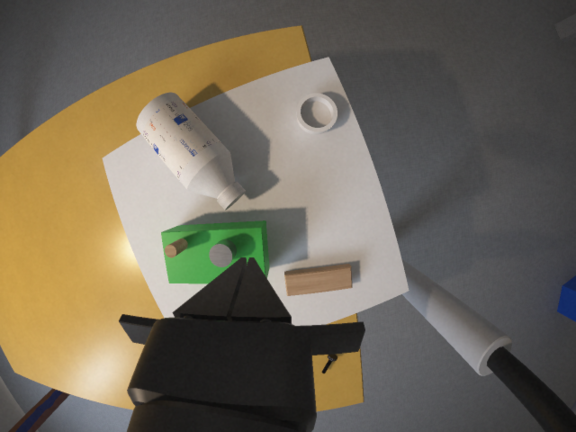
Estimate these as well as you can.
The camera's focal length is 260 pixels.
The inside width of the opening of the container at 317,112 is 3.7 centimetres.
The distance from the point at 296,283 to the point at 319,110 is 20.4 centimetres.
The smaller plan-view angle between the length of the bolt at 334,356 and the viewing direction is 18 deg.
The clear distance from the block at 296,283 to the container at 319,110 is 15.6 centimetres.
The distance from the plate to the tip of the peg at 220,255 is 2.0 centimetres.
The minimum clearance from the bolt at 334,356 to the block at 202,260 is 14.9 centimetres.
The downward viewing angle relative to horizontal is 83 deg.
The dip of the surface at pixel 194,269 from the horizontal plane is 0 deg.
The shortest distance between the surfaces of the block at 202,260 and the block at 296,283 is 1.8 centimetres.
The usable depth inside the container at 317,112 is 1.4 centimetres.
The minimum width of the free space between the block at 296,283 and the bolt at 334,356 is 10.2 centimetres.
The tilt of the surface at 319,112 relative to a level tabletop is 0 deg.
